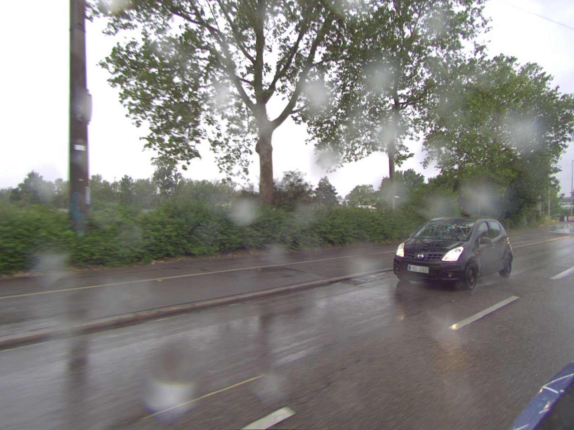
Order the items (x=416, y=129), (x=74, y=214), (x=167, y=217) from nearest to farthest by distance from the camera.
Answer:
(x=74, y=214)
(x=167, y=217)
(x=416, y=129)

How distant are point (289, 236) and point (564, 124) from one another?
96.9 feet

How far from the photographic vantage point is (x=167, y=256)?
9854mm

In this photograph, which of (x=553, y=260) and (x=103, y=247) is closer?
(x=103, y=247)

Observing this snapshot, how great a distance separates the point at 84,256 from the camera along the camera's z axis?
27.6ft

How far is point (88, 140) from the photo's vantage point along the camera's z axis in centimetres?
881

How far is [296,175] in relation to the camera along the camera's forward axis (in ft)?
48.9

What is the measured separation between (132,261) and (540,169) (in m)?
34.2

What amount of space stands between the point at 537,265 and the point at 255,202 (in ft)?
30.6

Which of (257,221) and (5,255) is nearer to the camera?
(5,255)

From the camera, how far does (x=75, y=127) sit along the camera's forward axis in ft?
27.9

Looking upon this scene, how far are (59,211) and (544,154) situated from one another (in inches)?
1303

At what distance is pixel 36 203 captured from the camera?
860cm

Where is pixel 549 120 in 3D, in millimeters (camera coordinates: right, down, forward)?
(22671, -7883, 32013)

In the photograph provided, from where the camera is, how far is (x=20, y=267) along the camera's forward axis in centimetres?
753

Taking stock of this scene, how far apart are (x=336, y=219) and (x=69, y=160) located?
31.6 ft

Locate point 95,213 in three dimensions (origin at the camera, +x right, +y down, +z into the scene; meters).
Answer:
(-5.23, -0.05, 9.46)

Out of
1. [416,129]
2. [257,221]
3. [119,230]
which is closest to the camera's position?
[119,230]

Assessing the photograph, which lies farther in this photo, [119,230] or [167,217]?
[167,217]

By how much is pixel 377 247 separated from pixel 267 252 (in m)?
5.38

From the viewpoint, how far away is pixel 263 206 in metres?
13.3

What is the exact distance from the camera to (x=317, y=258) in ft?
37.0

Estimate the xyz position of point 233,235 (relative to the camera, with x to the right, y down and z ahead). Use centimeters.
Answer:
(-171, 63, 1108)
